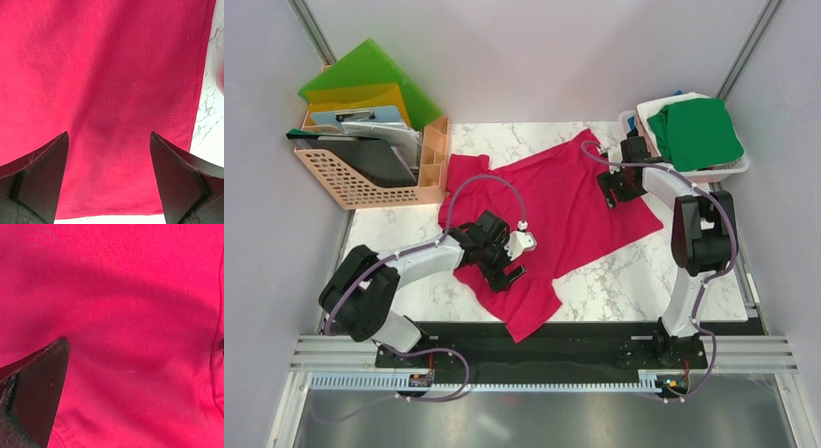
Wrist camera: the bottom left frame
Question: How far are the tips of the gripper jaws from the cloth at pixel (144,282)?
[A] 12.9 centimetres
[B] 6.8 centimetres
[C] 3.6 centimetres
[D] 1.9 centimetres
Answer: C

